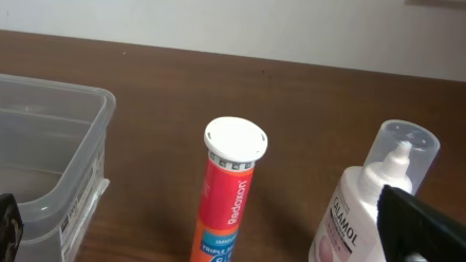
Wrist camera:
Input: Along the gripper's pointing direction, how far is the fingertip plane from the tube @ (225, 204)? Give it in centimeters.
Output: Only counting the approach direction, the tube @ (225, 204) is forward of the fingertip plane by 7.8 centimeters.
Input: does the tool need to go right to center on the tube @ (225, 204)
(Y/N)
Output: Y
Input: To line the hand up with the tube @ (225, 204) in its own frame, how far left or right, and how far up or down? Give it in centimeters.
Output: In the gripper's frame, pointing the fingers straight at the tube @ (225, 204) calls for a shift of 2.3 centimeters right and 7.1 centimeters down.
